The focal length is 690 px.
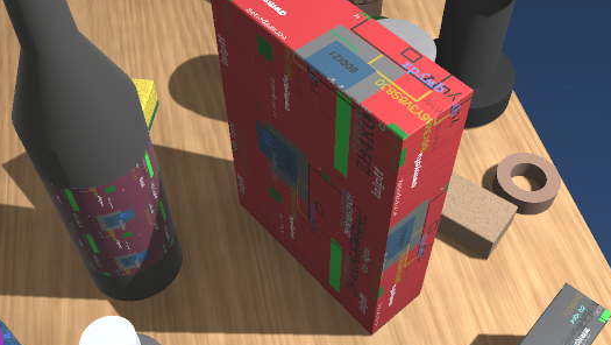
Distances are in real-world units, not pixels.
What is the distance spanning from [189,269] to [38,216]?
14.6cm

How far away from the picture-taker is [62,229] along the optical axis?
59.9cm

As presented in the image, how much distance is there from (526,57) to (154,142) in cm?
130.6

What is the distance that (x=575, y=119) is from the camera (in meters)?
1.598

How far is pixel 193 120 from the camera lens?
26.62 inches

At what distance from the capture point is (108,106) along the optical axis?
41.1 centimetres

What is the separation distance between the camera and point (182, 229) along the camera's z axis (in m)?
0.598

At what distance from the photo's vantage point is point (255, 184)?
55.7 cm

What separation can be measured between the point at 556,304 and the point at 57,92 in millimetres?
341

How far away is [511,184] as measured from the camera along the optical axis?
60.1 cm

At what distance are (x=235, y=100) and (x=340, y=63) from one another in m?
0.130

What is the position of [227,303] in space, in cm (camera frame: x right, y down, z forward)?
(-6.2, 10.5, 55.3)

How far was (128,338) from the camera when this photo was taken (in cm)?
37.6

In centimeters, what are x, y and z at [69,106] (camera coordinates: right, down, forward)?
(-13.4, -3.7, 39.7)

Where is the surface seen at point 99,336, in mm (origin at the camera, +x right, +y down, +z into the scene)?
(-112, 89, 377)

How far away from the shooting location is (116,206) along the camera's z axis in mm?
460
